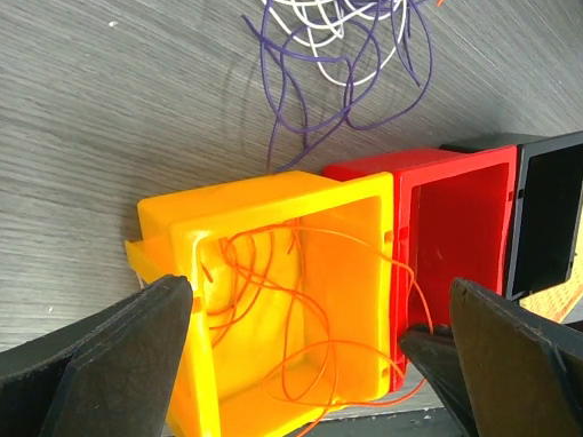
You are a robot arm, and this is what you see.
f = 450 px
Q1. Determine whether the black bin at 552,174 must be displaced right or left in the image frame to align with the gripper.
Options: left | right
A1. left

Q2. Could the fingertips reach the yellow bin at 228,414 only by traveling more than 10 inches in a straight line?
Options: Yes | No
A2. No

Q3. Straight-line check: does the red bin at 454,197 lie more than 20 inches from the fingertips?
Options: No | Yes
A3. No

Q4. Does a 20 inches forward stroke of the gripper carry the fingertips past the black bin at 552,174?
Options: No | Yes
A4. Yes

